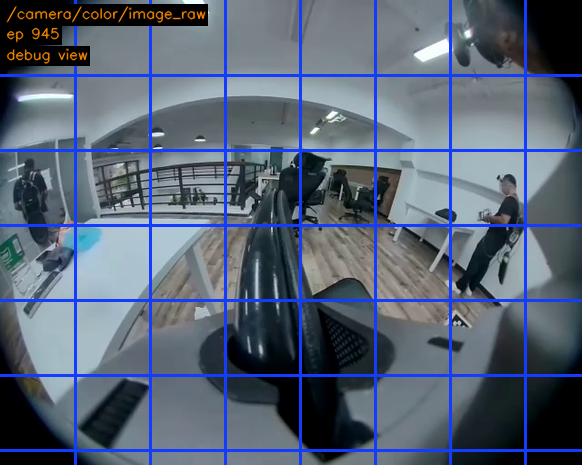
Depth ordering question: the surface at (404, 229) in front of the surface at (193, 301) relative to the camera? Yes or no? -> no
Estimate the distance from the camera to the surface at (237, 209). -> 272 centimetres
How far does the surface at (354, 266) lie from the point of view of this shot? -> 155 centimetres
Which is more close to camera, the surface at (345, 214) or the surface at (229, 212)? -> the surface at (229, 212)
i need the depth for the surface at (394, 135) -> 285 centimetres
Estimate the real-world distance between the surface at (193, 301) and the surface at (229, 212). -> 195 centimetres
